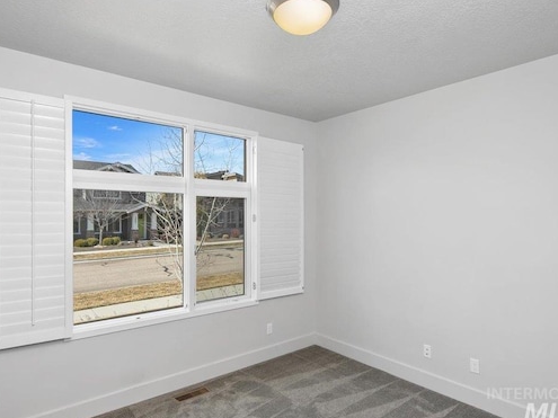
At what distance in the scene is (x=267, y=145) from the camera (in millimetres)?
3909

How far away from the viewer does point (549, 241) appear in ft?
8.60

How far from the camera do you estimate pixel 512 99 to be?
282 cm

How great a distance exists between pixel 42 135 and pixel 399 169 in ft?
10.1

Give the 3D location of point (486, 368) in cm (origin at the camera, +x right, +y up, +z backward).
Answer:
(165, -128, -290)

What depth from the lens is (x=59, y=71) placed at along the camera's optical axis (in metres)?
2.60

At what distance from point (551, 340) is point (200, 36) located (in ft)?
10.5

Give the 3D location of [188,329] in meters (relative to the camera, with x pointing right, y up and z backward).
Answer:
(-0.83, -1.11, -3.23)

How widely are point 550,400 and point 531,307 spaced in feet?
2.11

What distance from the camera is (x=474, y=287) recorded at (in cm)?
301

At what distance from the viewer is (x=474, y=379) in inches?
117

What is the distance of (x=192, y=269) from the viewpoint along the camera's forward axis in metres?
3.31

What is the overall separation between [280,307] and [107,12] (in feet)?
10.3

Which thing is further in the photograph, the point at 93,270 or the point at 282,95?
the point at 282,95

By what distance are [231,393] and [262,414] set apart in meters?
0.42

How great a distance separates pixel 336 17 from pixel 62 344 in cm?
288

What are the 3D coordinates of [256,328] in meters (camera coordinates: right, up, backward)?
(-0.24, -1.27, -3.76)

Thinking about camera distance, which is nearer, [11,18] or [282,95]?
[11,18]

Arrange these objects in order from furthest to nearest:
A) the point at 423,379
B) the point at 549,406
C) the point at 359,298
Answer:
the point at 359,298 → the point at 423,379 → the point at 549,406

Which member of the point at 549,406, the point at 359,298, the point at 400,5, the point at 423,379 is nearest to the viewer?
the point at 400,5

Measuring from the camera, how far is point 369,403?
116 inches

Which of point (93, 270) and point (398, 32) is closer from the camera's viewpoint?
point (398, 32)

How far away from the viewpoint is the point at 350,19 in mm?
2093
